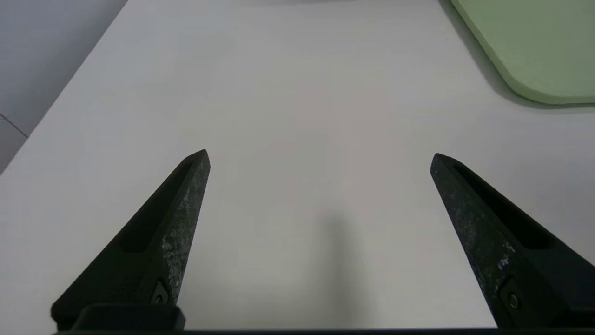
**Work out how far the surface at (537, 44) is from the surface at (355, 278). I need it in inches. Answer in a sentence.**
From the surface at (537, 44) to the surface at (355, 278) it is 12 inches.

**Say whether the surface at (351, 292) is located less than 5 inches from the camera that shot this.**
No

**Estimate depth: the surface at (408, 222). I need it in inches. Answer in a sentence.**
In this image, the depth of the surface at (408, 222) is roughly 7 inches.

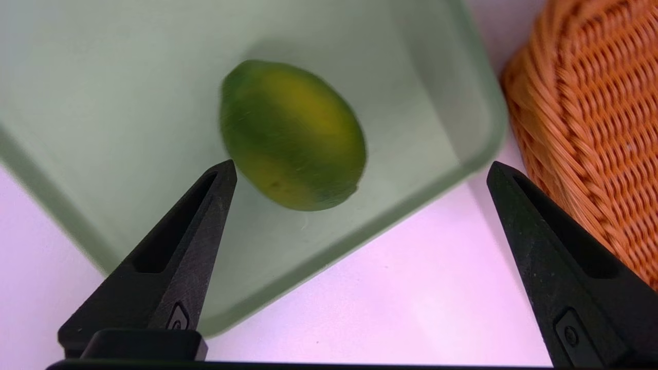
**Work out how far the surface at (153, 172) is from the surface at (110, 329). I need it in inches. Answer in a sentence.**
From the surface at (153, 172) to the surface at (110, 329) it is 6 inches.

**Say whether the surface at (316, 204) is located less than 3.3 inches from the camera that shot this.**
No

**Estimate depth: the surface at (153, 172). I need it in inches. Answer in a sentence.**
In this image, the depth of the surface at (153, 172) is roughly 8 inches.

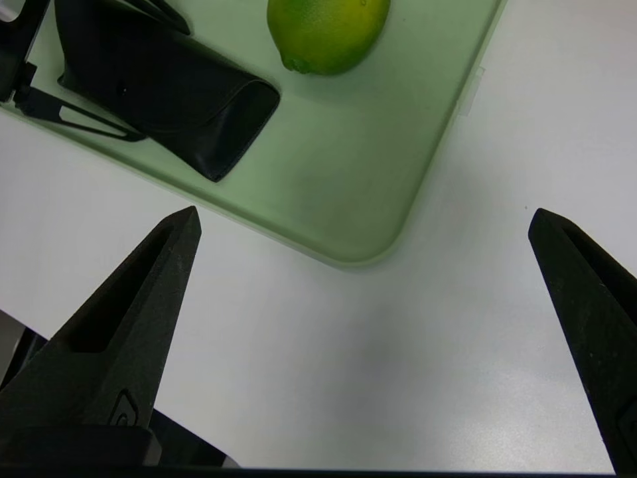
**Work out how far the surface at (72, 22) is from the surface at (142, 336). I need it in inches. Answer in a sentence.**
From the surface at (72, 22) to the surface at (142, 336) it is 12 inches.

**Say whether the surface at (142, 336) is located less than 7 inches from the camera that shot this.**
Yes

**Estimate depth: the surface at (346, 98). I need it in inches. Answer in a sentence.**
In this image, the depth of the surface at (346, 98) is roughly 11 inches.

